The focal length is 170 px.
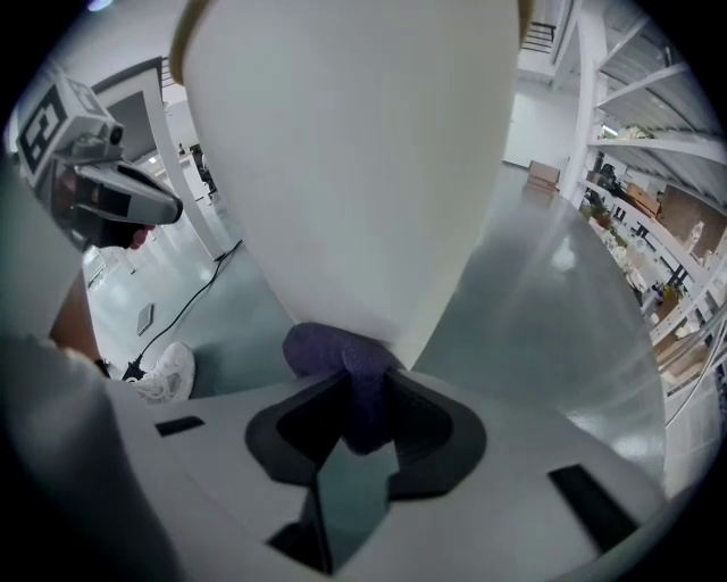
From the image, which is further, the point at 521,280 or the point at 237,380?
the point at 521,280

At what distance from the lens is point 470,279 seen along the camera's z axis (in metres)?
0.407

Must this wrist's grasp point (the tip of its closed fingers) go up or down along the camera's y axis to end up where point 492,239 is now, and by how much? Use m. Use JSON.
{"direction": "up", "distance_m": 0.226}

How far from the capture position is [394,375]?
9.3 cm

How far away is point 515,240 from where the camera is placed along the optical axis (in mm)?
536

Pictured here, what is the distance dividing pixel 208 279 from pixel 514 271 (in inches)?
39.14

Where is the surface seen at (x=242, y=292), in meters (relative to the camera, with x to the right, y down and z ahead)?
(-0.344, 0.021, 0.419)

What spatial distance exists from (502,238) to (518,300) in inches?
13.48

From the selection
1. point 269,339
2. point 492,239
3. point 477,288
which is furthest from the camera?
point 492,239

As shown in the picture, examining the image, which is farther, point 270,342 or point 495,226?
point 495,226

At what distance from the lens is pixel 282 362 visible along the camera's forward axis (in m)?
0.278

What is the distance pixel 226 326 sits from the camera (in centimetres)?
33.8

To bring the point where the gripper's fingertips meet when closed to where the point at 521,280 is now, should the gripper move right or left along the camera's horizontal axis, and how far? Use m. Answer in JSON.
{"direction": "right", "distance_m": 0.452}

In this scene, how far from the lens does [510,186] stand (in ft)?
3.933

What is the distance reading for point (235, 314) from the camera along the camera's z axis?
1.197ft

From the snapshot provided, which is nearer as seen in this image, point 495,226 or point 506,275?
point 506,275

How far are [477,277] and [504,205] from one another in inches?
32.68

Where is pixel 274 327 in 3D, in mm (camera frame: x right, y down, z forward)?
(-193, 91, 332)

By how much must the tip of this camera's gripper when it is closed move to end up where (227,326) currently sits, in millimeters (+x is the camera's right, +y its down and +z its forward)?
(-321, 46, 231)

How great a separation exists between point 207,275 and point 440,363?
0.756 meters

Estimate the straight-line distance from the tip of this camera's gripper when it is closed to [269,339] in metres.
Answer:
0.285

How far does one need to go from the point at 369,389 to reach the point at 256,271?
1.753 feet

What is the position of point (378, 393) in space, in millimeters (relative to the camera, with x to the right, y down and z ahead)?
(8, 65, 93)

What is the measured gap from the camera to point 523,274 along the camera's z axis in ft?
1.316

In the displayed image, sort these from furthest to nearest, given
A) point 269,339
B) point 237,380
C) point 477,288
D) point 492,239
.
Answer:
point 492,239
point 477,288
point 269,339
point 237,380

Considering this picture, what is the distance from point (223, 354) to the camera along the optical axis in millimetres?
286

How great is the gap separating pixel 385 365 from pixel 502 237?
2.427 ft
